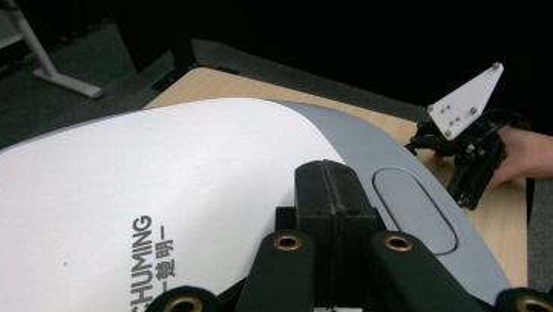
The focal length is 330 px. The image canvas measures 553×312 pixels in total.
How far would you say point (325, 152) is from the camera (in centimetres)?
13.7

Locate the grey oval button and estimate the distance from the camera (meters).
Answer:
(414, 208), 0.118 meters

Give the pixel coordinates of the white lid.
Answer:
(123, 184)

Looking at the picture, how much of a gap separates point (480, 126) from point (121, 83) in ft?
6.36

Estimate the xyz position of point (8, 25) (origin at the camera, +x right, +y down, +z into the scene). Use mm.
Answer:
(-1330, -650, 1733)

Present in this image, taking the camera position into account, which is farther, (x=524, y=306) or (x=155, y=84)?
(x=155, y=84)

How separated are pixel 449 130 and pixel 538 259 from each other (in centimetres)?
115.0

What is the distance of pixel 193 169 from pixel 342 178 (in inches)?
2.43

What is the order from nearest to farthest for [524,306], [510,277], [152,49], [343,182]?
[524,306]
[343,182]
[510,277]
[152,49]

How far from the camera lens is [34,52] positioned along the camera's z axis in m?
1.80

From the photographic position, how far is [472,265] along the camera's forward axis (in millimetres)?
103

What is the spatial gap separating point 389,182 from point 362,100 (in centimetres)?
161.7

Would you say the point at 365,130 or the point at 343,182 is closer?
the point at 343,182

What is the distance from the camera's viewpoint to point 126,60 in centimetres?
208.9

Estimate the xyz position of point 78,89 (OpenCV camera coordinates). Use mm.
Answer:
(-1054, -355, 1833)

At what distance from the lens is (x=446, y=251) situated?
4.21 inches

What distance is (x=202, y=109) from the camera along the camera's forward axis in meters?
0.17

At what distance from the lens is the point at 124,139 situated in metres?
0.15

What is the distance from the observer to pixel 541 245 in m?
1.15
